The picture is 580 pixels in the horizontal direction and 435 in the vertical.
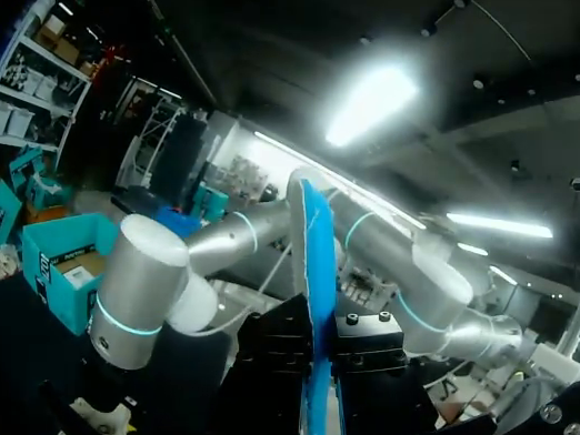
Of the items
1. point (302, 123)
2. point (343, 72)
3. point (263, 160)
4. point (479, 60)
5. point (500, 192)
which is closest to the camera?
point (479, 60)

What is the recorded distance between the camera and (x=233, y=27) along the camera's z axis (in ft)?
8.26

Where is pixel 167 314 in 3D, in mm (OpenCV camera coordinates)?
(-151, 116, 238)

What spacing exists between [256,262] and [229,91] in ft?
15.59

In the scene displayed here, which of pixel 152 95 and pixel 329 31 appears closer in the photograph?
pixel 329 31

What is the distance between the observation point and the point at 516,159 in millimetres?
2157

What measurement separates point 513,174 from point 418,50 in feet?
8.80

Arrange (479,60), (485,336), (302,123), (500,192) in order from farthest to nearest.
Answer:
(302,123)
(500,192)
(479,60)
(485,336)

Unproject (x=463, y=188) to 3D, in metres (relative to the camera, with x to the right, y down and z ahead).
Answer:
(3.458, -0.574, 3.745)

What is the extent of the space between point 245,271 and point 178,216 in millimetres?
587

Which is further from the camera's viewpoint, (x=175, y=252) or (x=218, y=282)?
(x=218, y=282)

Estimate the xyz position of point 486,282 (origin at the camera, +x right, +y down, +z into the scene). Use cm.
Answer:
(547.4, 195.5, 476.1)

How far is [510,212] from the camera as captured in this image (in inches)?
125.74

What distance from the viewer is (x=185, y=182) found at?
5.643 ft

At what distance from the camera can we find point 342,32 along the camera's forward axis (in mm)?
1991

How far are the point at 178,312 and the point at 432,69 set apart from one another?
281.8 cm

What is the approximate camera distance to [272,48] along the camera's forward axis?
2902 mm

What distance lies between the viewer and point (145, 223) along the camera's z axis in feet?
0.74

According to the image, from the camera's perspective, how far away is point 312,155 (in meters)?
6.12

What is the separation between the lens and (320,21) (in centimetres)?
195.7

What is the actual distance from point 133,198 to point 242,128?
5.32 metres

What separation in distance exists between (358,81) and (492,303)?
6394 mm

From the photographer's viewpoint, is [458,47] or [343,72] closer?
[458,47]
